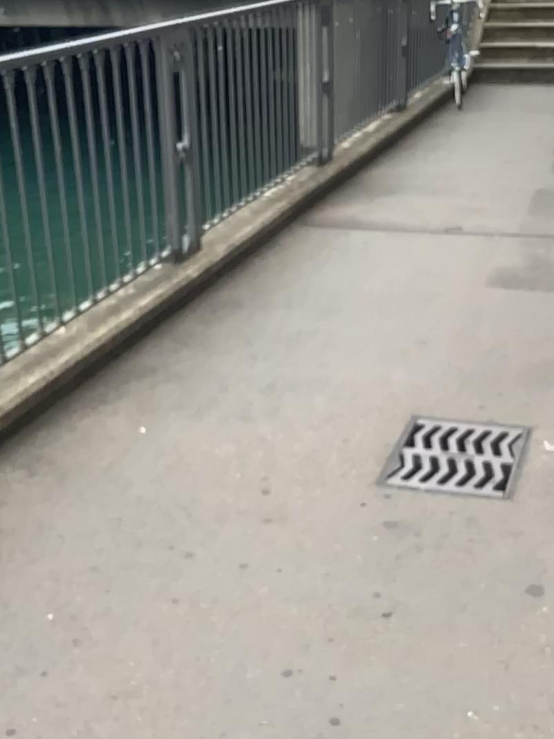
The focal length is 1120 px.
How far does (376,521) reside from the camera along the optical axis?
10.3 feet

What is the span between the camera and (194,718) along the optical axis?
2330 millimetres

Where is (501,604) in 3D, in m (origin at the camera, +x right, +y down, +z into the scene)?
(0.55, 0.58, 2.72)

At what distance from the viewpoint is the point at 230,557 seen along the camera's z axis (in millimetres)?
2970

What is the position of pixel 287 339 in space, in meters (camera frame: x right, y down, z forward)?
(0.04, -0.12, 4.61)

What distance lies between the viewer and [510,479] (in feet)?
11.1

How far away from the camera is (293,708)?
235cm

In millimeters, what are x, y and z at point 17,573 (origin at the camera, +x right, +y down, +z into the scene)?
(-681, 535, 2906)

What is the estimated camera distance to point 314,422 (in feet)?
12.6

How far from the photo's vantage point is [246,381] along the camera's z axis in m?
4.20

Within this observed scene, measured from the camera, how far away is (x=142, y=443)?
3.70 meters

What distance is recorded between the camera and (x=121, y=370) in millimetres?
4350
